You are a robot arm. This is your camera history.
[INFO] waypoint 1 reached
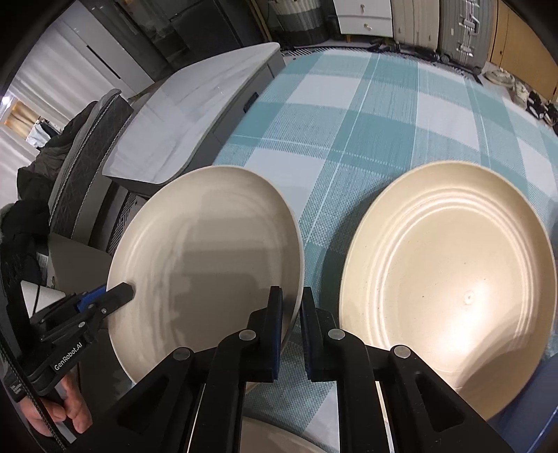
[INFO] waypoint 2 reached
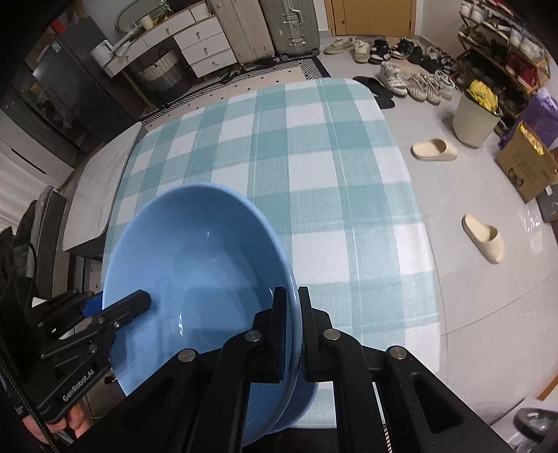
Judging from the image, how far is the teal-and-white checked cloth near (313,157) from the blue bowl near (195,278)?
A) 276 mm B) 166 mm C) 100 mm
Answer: A) 276 mm
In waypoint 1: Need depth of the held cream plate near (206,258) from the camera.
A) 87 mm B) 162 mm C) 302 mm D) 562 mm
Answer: B) 162 mm
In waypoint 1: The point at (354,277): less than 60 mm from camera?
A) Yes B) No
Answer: B) No
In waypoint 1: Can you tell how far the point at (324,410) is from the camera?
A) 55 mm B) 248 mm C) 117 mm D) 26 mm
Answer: C) 117 mm
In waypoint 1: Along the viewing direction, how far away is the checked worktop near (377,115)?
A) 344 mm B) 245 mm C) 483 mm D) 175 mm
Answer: D) 175 mm
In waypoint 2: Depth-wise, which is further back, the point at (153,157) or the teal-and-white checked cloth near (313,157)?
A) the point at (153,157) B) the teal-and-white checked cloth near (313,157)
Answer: A) the point at (153,157)
